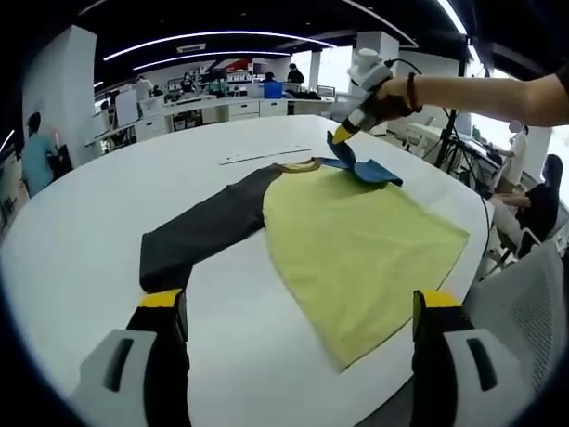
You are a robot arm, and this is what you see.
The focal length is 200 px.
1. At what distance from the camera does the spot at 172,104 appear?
~3.54 meters
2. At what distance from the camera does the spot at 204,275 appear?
~0.22 meters
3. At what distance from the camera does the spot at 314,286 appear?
~0.22 meters
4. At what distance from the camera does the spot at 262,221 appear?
~0.31 meters
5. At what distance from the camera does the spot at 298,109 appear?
~3.02 meters
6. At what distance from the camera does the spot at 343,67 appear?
~4.32 meters
